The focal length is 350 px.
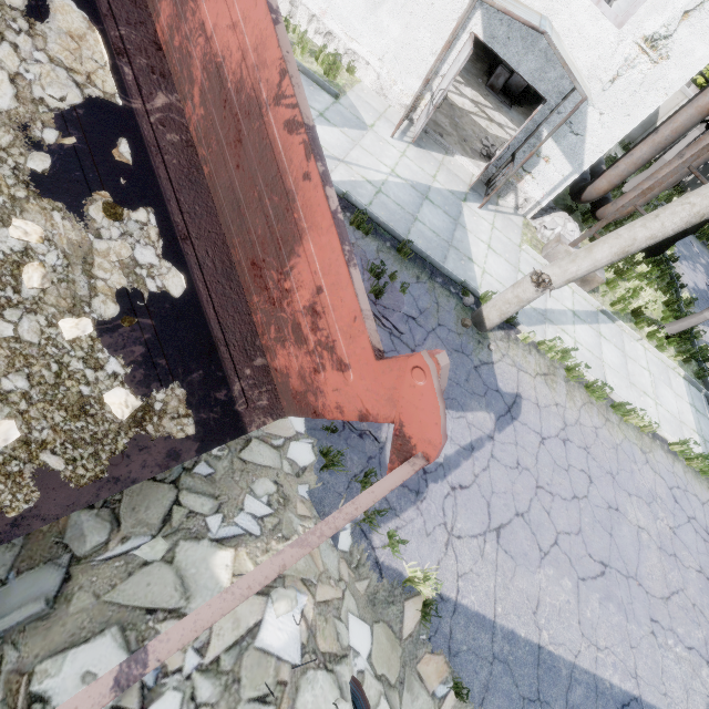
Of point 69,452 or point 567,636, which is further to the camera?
point 567,636

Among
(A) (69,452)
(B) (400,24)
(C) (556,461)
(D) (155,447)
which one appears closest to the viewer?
(A) (69,452)

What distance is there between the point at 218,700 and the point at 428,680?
8.59 feet

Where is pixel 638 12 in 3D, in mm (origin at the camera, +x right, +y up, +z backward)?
(5724, 6884, -7141)

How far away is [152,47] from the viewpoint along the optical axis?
270 centimetres

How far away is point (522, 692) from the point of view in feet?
14.3

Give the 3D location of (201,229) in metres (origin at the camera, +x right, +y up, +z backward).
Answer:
(-1.20, 0.97, -2.77)

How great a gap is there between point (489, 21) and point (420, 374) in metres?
10.2

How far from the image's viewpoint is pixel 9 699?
2262 millimetres

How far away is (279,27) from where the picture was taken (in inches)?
69.2

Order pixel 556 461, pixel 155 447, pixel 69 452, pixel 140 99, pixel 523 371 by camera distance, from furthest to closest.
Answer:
pixel 523 371
pixel 556 461
pixel 140 99
pixel 155 447
pixel 69 452

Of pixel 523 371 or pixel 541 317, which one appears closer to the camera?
pixel 523 371

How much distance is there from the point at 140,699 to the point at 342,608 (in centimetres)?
173

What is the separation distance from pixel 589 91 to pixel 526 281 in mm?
5144

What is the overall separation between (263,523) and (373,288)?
3969 millimetres

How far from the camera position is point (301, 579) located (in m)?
3.25

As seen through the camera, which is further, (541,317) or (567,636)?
(541,317)

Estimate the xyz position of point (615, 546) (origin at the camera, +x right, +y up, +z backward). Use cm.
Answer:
(461, -340, -627)

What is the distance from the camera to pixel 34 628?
248 centimetres

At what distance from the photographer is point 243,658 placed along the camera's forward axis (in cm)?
257

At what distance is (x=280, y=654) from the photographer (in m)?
2.69

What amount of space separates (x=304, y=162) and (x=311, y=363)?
3.97 feet

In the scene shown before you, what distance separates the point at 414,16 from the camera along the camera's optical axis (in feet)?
27.3
